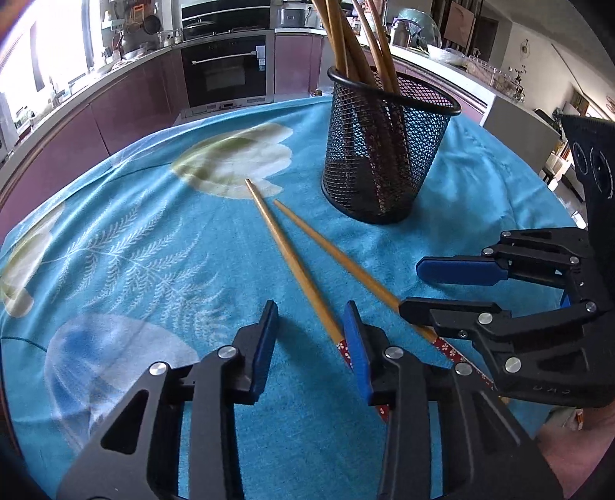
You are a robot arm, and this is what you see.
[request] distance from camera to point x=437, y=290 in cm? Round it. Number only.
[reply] 14
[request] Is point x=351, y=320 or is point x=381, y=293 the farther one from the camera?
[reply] point x=381, y=293
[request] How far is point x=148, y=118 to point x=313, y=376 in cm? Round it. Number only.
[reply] 171
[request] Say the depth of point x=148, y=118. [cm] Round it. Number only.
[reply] 110
